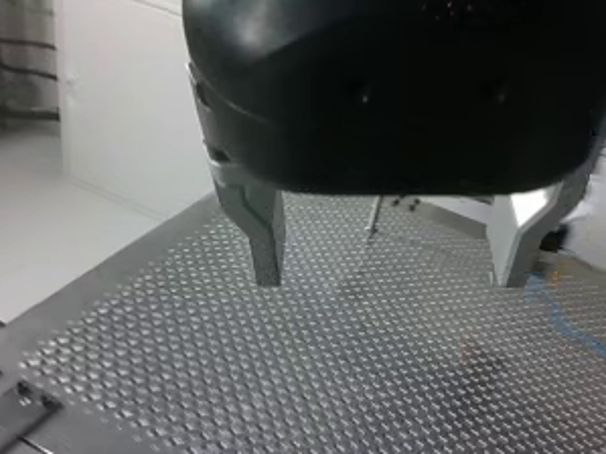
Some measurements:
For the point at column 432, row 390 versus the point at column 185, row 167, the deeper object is the point at column 185, row 167.
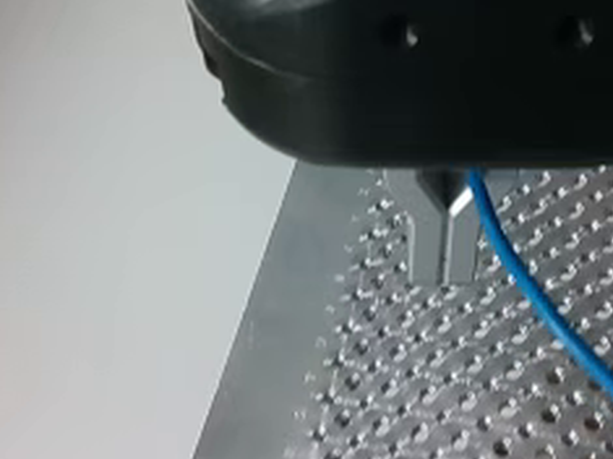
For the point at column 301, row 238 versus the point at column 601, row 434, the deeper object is the point at column 301, row 238.
